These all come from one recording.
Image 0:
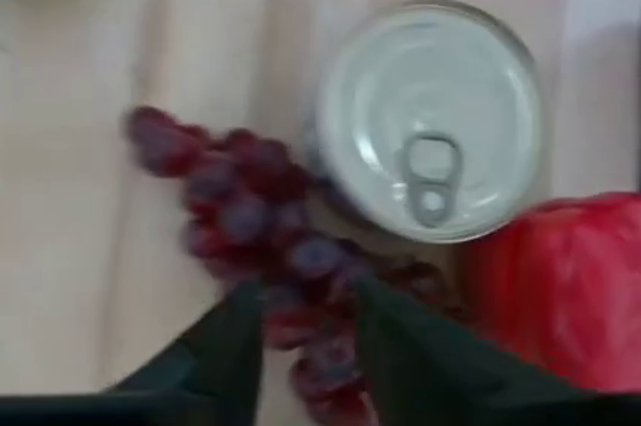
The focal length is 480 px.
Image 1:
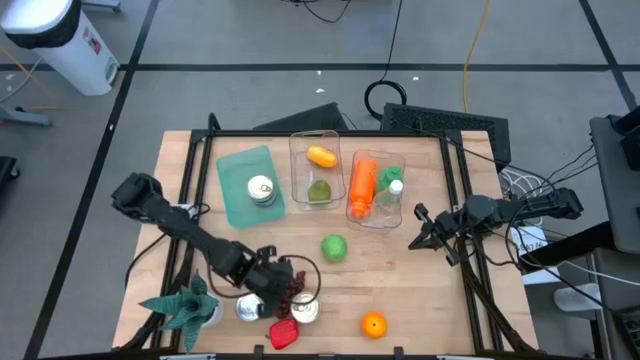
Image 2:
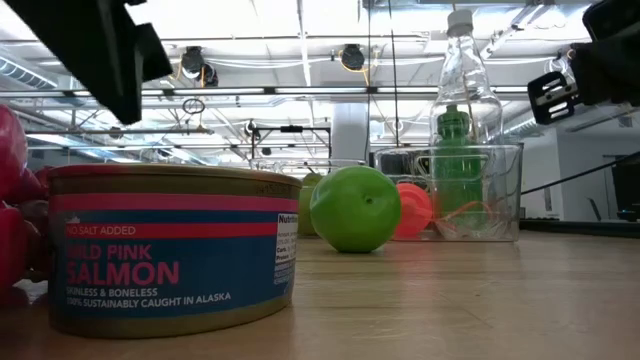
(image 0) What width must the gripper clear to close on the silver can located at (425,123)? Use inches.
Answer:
3.3
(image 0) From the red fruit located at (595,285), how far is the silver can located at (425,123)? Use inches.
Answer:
3.0
